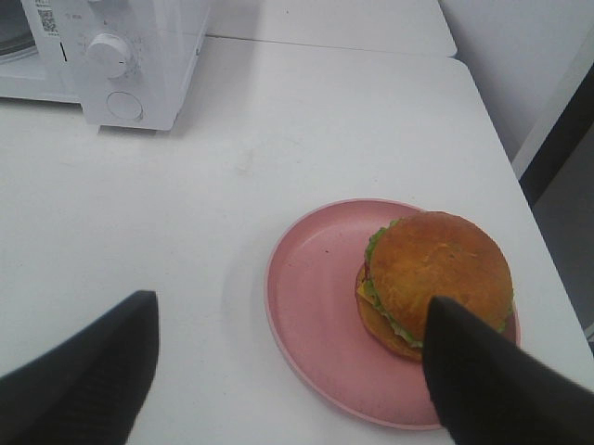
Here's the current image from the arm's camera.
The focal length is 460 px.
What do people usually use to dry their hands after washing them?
A towel
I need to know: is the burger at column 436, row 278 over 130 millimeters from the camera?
yes
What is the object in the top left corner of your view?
It is part of a white appliance with round knobs on its front.
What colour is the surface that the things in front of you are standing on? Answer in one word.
White
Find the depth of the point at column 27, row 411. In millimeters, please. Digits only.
64
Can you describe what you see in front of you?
I see a white surface with a round pink plate on it, and a burger sits toward the right side of the plate. At the top left is part of a white appliance with round knobs. Two dark, blurry gripper fingers show at the bottom of the view.
